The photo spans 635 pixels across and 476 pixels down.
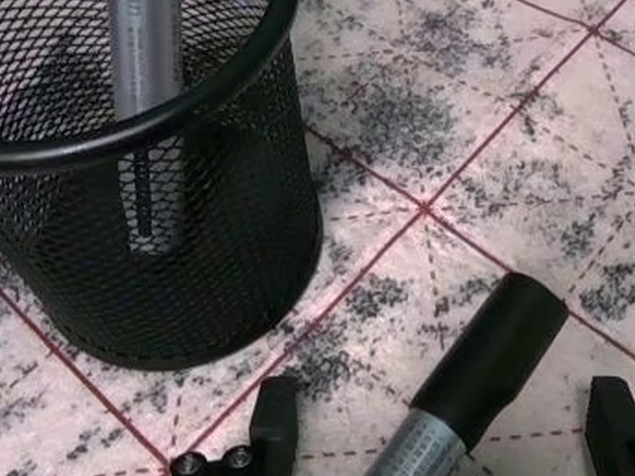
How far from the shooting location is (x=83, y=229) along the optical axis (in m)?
0.15

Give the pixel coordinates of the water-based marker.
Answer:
(418,452)

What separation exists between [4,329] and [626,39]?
0.735 ft

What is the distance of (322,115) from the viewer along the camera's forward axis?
0.25m

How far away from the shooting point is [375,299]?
0.21m

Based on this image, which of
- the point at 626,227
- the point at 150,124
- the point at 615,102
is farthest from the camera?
the point at 615,102

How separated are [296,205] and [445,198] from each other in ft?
0.18

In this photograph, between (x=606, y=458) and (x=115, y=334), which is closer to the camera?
(x=606, y=458)

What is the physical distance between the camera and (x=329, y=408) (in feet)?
0.64

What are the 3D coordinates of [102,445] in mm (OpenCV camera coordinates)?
(-53, 52, 197)

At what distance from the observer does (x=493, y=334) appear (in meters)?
0.18

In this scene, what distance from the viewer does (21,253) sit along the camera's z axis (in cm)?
16.1

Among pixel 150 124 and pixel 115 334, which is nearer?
pixel 150 124

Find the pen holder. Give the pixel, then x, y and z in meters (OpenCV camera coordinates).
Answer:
[202,253], at (-0.025, 0.003, 0.168)

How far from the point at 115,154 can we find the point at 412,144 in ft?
0.42

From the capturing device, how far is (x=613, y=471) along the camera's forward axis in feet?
0.46

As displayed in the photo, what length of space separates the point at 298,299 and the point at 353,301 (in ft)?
0.05

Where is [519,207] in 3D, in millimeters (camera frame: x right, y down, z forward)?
(63, -9, 220)

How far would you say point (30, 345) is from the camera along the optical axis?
0.21 meters
